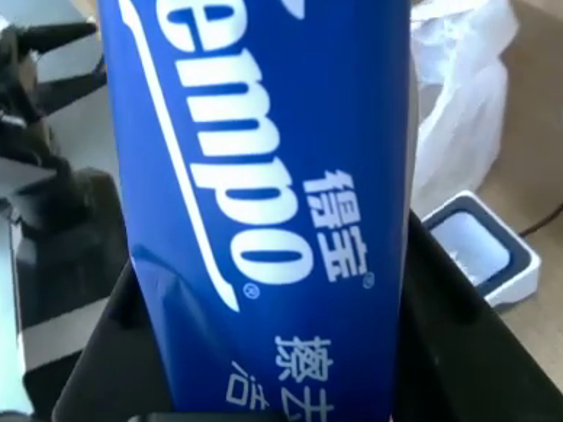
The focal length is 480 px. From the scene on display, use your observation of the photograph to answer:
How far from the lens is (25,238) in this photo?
551mm

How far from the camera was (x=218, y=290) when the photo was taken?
6.4cm

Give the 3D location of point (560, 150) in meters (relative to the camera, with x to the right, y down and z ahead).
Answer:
(0.277, -0.061, 0.505)

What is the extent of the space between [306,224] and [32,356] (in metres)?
0.513

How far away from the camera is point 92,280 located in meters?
0.514

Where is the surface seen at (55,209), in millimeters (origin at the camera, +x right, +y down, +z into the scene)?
(-262, -2, 526)

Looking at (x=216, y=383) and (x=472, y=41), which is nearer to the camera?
(x=216, y=383)

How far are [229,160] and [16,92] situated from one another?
0.443m

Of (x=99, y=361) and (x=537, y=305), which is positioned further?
(x=537, y=305)

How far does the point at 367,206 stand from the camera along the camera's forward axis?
0.202 ft

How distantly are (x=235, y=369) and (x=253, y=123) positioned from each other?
3.5cm

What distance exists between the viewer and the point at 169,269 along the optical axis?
2.61 inches

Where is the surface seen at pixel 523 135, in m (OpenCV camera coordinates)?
(0.252, -0.080, 0.528)

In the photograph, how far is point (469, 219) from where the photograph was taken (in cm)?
42.5

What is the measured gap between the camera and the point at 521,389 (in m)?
0.076

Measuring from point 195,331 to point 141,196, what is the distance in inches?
0.82

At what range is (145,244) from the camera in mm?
68

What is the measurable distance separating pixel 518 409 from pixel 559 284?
42.4cm

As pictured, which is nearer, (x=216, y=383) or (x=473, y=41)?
(x=216, y=383)

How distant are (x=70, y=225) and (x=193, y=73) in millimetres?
557

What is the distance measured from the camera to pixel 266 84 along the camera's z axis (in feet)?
0.176
